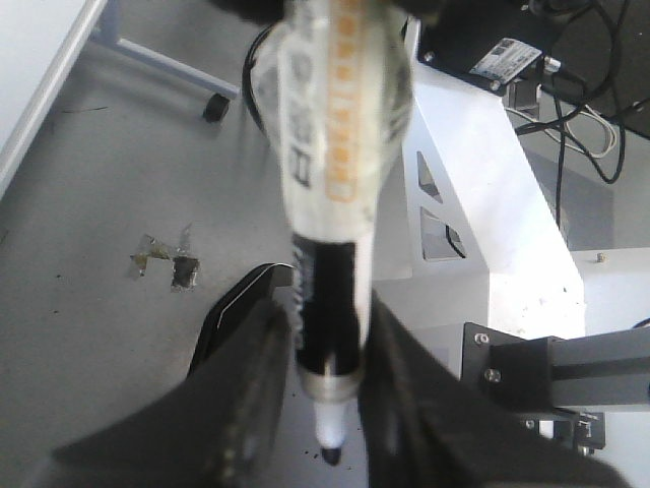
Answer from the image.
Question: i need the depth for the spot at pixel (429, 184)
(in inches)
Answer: 20.0

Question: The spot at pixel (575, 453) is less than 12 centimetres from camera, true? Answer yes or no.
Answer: yes

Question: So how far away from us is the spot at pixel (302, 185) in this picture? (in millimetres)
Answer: 89

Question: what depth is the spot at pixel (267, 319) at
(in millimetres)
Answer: 108

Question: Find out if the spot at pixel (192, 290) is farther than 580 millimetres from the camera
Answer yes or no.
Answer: yes

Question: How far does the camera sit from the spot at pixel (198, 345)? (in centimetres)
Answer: 100.8

